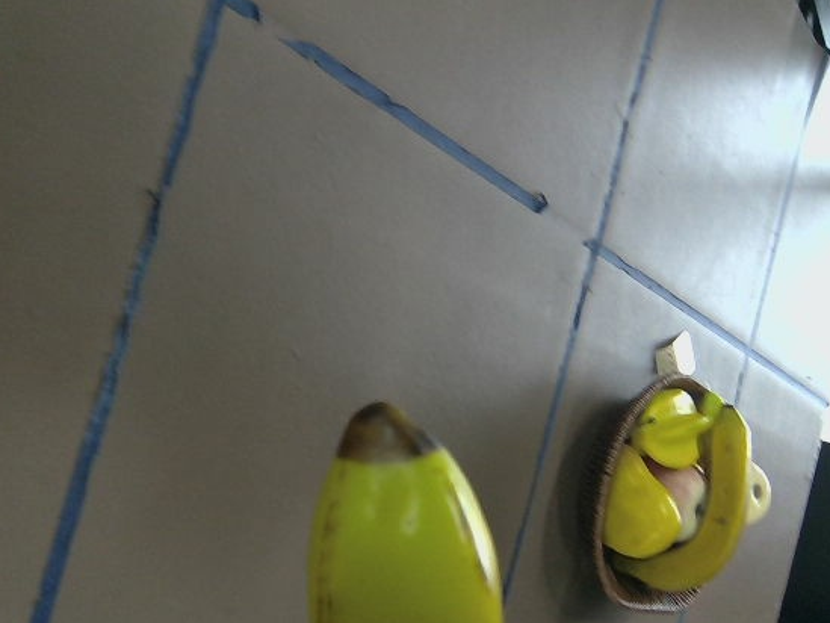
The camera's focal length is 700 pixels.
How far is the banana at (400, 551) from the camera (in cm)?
13.6
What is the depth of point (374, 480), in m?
0.127
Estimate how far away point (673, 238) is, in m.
0.725
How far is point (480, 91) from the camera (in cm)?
51.3
